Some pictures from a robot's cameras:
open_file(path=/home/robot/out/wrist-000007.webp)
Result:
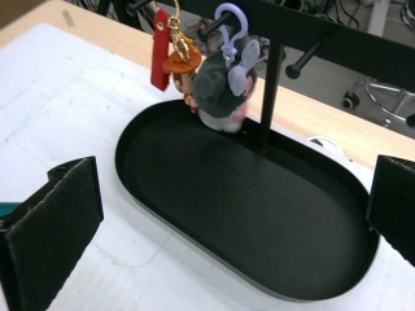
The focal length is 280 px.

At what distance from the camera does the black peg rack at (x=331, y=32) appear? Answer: 17.2 cm
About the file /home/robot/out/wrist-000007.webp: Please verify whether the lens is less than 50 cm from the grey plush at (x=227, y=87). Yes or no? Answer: yes
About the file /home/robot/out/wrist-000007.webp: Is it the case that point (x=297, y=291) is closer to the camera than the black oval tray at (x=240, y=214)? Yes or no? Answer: yes
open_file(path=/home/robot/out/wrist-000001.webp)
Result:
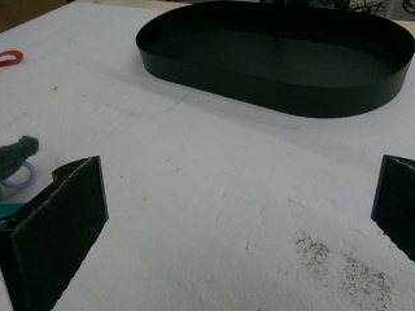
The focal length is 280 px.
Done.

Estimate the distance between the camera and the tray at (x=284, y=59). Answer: 30.5 cm
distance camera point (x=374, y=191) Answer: 17.7 cm
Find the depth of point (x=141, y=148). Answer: 23.7 cm
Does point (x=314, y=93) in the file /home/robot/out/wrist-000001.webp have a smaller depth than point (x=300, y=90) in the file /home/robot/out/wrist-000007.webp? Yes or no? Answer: yes
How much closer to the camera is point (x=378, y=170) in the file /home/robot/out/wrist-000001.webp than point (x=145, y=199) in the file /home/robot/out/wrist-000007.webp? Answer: 13.3 cm
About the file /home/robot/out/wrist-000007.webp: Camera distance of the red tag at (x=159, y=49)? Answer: 26.7 cm
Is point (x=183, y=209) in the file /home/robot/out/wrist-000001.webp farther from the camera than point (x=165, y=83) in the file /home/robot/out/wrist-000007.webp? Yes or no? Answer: no
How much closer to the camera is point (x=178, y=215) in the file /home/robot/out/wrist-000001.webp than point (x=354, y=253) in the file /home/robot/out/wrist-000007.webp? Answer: 9.3 cm
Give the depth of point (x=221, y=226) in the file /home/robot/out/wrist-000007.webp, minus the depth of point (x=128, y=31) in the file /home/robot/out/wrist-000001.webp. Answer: -13.1 cm
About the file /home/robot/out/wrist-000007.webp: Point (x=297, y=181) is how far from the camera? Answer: 32.3 cm
